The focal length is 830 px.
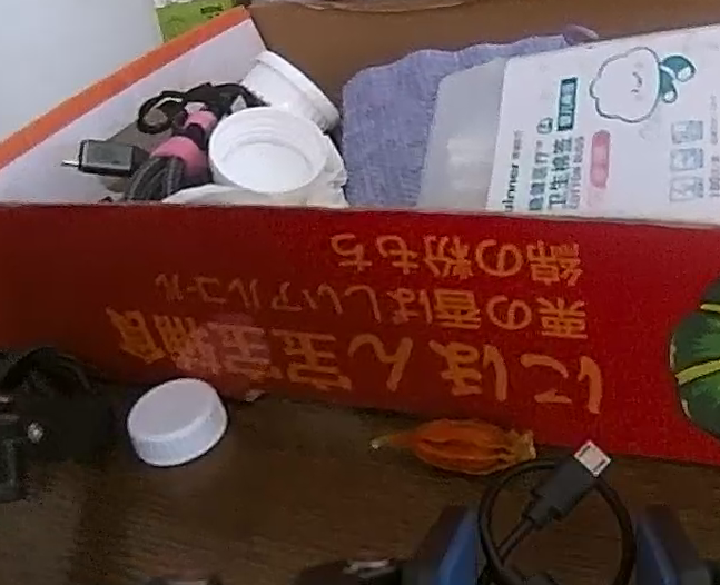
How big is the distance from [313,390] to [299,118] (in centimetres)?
10.8

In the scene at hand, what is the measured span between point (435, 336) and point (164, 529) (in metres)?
0.092

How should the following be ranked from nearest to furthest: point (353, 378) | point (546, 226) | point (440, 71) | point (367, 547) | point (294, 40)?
point (546, 226), point (367, 547), point (353, 378), point (440, 71), point (294, 40)

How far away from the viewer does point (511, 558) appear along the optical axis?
0.181 meters

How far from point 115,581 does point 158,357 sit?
76 millimetres

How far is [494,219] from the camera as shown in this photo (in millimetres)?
172

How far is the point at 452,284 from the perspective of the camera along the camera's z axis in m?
0.187

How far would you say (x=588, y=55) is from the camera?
18.6 centimetres

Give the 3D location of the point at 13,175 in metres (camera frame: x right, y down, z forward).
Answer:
(-0.140, -0.046, 0.309)

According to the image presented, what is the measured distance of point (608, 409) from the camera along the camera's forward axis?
0.622 ft

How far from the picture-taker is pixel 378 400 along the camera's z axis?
22.3 cm

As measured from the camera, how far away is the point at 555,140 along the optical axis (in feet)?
0.591

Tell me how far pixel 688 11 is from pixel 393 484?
254mm

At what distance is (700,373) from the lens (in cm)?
17.2

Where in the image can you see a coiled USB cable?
[550,568]

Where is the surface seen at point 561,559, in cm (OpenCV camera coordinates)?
(4.4, 6.1, 17.7)

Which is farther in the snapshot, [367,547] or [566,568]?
[367,547]

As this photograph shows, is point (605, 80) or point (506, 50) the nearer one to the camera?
point (605, 80)
